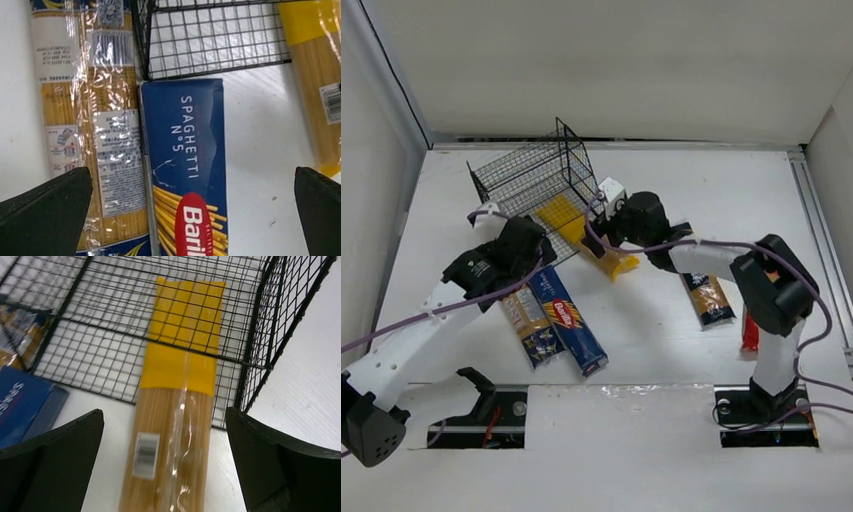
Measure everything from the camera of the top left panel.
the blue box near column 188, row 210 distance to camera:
29 centimetres
